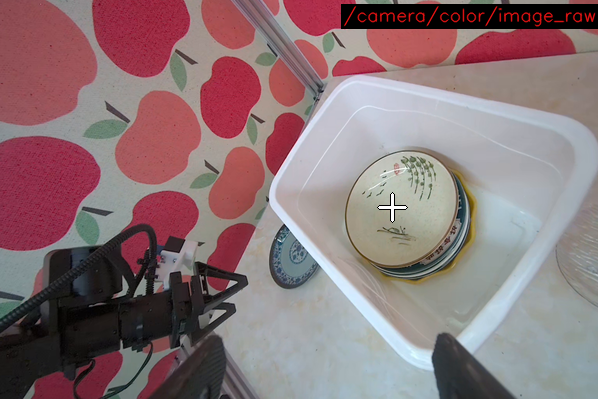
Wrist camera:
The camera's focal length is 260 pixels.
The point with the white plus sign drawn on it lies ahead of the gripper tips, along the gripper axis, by 31.7 cm.
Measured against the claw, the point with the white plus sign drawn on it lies right.
